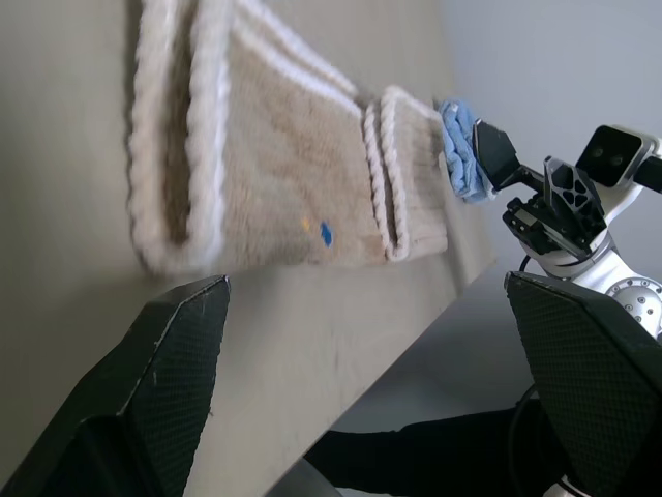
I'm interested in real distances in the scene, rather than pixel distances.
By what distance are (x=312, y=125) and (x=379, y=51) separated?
0.199 m

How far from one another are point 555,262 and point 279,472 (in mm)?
285

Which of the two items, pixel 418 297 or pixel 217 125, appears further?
pixel 418 297

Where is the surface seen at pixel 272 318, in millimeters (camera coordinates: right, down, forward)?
(-22, 25, 153)

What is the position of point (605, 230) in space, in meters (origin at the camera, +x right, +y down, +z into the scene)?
(0.197, -0.016, 0.291)

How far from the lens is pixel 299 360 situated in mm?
166

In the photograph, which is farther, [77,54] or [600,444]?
[77,54]

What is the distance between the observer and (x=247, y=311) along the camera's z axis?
140 millimetres

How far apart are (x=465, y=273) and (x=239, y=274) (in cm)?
42.5

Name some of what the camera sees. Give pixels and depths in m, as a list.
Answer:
- towel [279,197]: 0.161 m

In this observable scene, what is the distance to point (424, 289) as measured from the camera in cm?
34.2

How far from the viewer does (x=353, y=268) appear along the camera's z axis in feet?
0.727

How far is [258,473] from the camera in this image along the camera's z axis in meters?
0.135

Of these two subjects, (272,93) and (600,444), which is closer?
(600,444)

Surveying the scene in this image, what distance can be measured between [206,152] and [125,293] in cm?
4.4

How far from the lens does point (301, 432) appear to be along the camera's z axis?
0.159m

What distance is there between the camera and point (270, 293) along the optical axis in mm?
153

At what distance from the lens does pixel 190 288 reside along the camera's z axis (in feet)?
0.285
